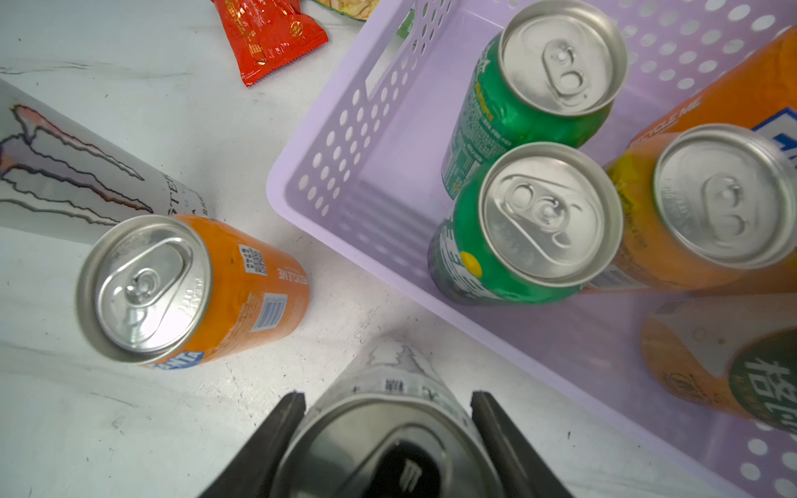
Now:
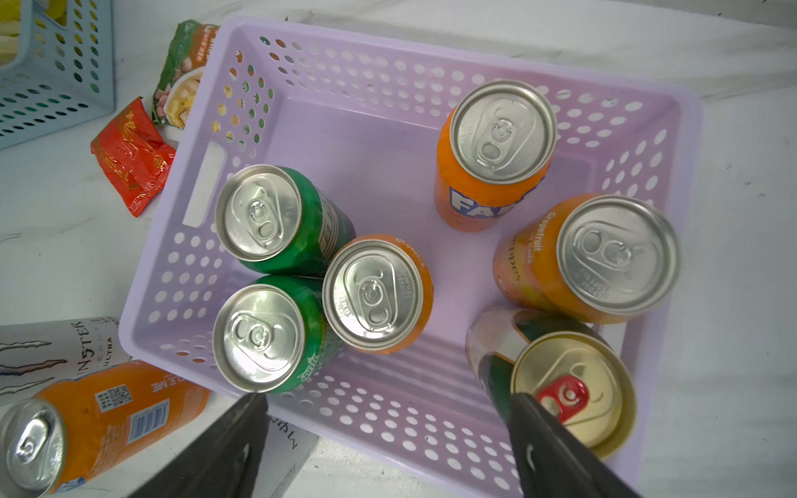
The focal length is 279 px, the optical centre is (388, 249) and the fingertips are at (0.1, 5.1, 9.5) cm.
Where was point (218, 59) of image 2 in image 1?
out of view
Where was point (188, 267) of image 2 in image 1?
[345, 139]
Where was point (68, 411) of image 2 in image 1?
[215, 250]
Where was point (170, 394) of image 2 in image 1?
[289, 290]
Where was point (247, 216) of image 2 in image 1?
[543, 57]
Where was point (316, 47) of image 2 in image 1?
out of view
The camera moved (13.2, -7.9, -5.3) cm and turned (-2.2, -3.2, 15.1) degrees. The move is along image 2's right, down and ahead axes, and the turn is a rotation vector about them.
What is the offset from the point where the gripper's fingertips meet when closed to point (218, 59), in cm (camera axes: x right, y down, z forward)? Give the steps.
Same point in image 1: out of view, so can't triangulate
Depth ≈ 21.8 cm
Right of the camera ≈ -13.3 cm
Down from the camera ≈ -13.9 cm
From the fingertips = (right, down, depth) - fingertips = (-13.3, -13.9, 21.8) - (0.1, 5.1, 9.5) = (-13.4, -19.0, 12.3) cm
If I closed now, would that point be between the fingertips? no
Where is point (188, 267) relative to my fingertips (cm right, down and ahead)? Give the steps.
Same point in image 1: (345, 139)
Lens distortion: small
Without the rotation = (345, 139) rotated by (2.2, 3.2, -15.1) degrees = (332, 141)
Parallax in x = 332 - 188 = 144 px
Pixels from centre = 332 - 388 = -56 px
Depth = (focal length * move right - pixels from centre * move ahead) / parallax = (279 * 13.2 - (-56) * (-5.3)) / 144 = (3682.8 - 296.8) / 144 = 3386 / 144 = 23.5 cm
Right of the camera = (x - centre x) * depth / focal length = (188 - 388) * 23.5 / 279 = -16.8 cm
Down from the camera = (y - centre y) * depth / focal length = (267 - 249) * 23.5 / 279 = 1.5 cm
From the fingertips = (right, down, depth) - fingertips = (-16.8, 1.5, 23.5) - (0.1, 5.1, 9.5) = (-16.9, -3.6, 14.0) cm
If I closed now, would that point be between the fingertips? no
